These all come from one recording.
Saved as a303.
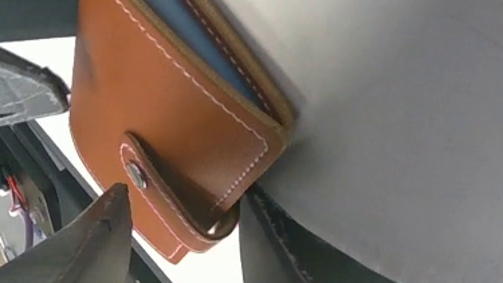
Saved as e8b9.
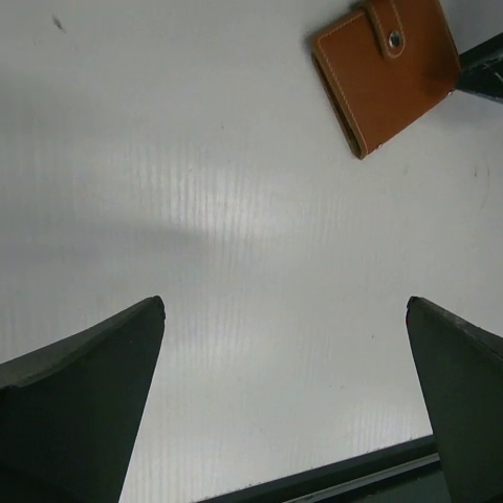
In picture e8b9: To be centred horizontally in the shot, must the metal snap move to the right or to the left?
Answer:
left
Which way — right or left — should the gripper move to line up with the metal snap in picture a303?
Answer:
left
